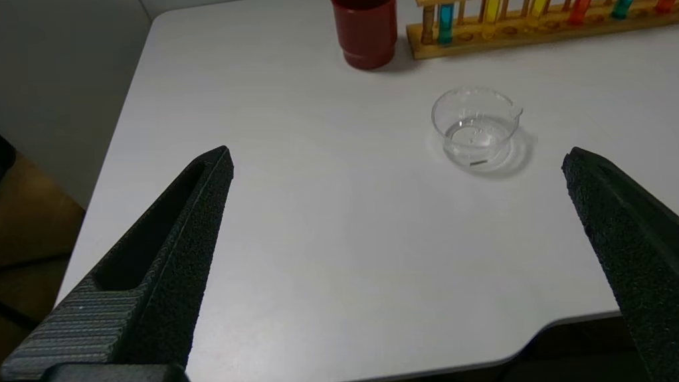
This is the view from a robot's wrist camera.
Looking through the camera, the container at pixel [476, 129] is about 0.458 meters away.
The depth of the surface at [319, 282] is 0.386 meters.
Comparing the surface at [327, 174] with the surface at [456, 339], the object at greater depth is the surface at [327, 174].
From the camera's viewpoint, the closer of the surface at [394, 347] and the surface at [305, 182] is the surface at [394, 347].
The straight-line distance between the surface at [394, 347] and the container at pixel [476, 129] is 0.247 meters.
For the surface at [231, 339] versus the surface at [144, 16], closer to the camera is the surface at [231, 339].
